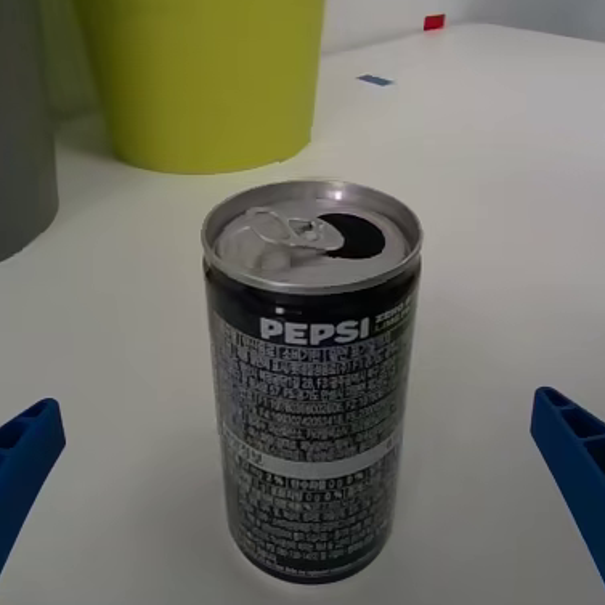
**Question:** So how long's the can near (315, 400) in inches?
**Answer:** about 4.4 inches

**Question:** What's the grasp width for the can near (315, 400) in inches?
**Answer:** about 1.9 inches

